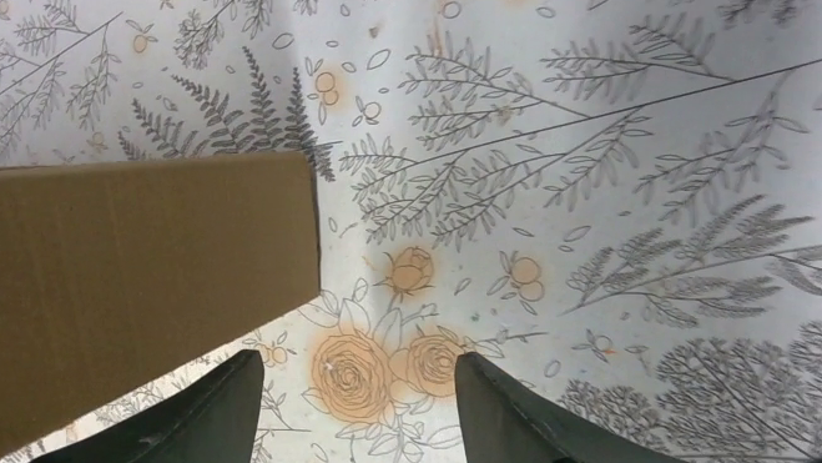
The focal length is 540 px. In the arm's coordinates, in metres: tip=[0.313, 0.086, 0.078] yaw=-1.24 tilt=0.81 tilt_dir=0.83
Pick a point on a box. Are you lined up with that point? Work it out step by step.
Box: at (34, 285)
Where the gripper would land, going straight down: (444, 312)
Error right in the picture: about -0.059 m
Error up in the picture: about 0.026 m
Picture right, in the arm's axes = (cos(yaw), sin(yaw)) = (cos(-1.24), sin(-1.24)) = (0.325, -0.946)
Picture up, in the arm's axes = (-sin(yaw), cos(yaw)) = (0.946, 0.325)
Move = error right * picture right + error up * picture up = -0.059 * (0.325, -0.946) + 0.026 * (0.946, 0.325) = (0.005, 0.064) m
New position = tip + move = (0.313, 0.086) + (0.005, 0.064) = (0.318, 0.150) m
Length of the move = sqrt(0.005^2 + 0.064^2) = 0.064 m
Lined up (within 0.02 m)? 0.064 >= 0.02, so no
